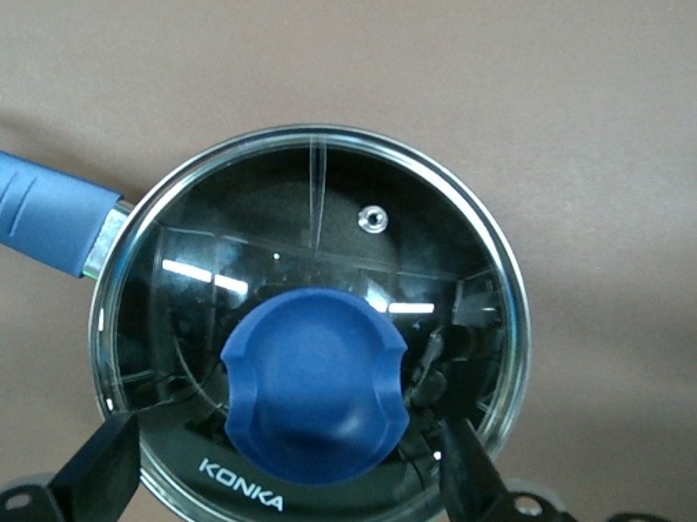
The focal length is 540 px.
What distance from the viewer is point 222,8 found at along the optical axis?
277 millimetres

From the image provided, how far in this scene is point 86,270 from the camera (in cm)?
21.0

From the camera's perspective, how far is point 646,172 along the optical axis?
1.001ft

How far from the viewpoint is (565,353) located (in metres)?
0.310

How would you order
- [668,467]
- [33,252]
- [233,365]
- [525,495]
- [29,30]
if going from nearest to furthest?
[525,495] < [233,365] < [33,252] < [29,30] < [668,467]

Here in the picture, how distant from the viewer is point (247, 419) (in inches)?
6.40

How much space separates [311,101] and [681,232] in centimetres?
22.1

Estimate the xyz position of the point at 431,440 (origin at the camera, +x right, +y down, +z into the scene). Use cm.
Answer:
(3.3, 7.1, 21.4)

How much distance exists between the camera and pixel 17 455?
0.942 feet

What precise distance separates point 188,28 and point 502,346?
0.733ft

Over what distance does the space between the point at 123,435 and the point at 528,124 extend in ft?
0.836

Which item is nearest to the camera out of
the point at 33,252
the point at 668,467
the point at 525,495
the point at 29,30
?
the point at 525,495

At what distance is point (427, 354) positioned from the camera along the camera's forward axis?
0.694 feet

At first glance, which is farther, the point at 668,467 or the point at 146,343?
the point at 668,467

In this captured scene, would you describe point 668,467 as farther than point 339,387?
Yes

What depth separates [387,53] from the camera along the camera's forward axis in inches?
11.29

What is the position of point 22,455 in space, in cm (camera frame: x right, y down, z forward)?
(-18.0, 10.8, 28.7)

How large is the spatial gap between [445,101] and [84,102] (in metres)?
0.194

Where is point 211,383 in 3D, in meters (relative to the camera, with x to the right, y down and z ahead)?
(-0.053, 0.048, 0.206)

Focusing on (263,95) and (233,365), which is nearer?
(233,365)

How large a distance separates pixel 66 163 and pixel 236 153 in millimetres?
135

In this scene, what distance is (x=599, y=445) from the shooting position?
0.316 m
